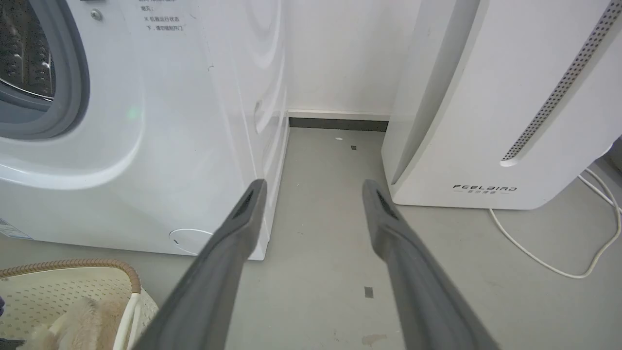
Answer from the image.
The range from the camera to the surface at <71, 230> is 0.457 m.
Along the camera's viewing axis, the surface at <324, 77> is 0.747 m out.
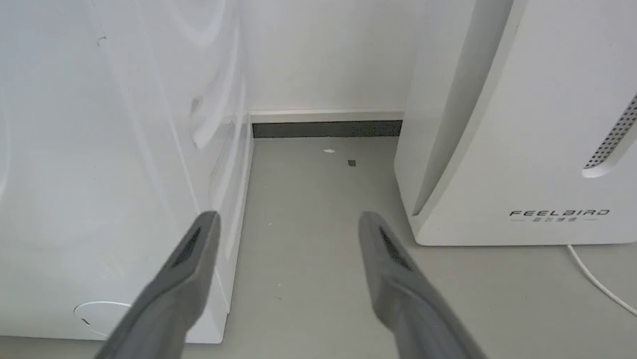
The range from the camera to the surface at <419, 12> is 0.681 m.
Along the camera's viewing axis, the surface at <292, 286> is 0.542 m out.
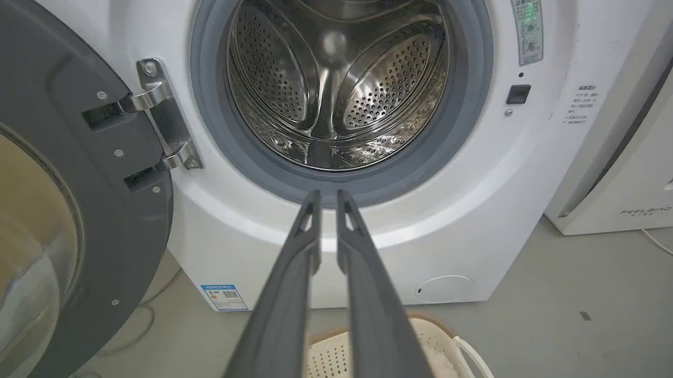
The range from the camera to the surface at <525, 16> is 0.246 m.
Along the camera's viewing axis, the surface at <468, 258> is 0.456 m out.
